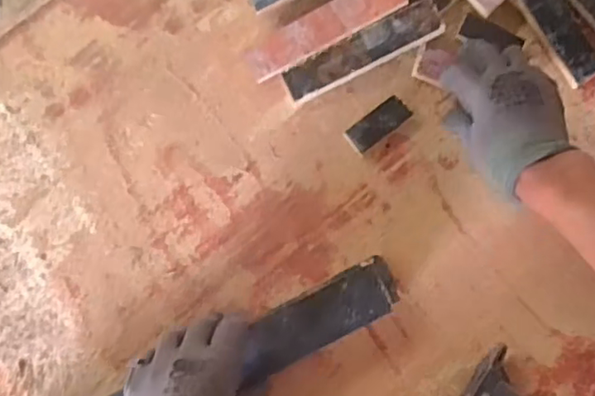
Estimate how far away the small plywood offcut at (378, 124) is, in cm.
57.6
